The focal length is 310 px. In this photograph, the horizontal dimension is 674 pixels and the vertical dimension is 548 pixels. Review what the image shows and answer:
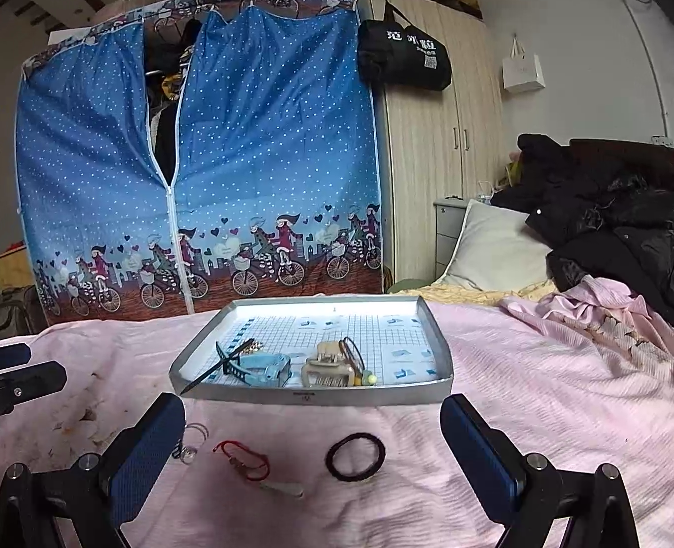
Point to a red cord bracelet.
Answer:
(243, 458)

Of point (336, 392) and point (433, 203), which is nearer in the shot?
point (336, 392)

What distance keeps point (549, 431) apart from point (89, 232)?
1.355 m

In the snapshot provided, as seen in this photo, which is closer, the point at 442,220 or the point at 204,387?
the point at 204,387

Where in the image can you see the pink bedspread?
(567, 435)

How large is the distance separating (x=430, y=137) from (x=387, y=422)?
1229 mm

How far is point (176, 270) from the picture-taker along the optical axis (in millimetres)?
1003

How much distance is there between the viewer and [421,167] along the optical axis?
1.227 m

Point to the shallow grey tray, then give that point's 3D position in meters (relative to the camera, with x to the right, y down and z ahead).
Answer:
(313, 399), at (-0.025, 0.136, 0.314)

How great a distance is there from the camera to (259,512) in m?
0.187

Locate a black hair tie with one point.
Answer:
[356,456]

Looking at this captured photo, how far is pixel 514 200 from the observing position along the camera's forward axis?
2.857 feet

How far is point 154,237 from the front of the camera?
3.117 ft

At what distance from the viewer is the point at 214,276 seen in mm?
1046

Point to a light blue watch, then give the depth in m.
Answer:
[263,366], 0.339 m

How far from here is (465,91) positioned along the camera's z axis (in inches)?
46.30

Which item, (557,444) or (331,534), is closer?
(331,534)

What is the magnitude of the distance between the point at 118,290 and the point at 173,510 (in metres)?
1.060

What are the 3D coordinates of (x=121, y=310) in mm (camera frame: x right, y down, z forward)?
(-841, 121, 981)

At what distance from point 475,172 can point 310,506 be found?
1.445m

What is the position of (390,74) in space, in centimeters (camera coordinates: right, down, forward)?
(21.4, -76.1, 97.5)

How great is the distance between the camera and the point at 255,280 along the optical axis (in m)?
1.091
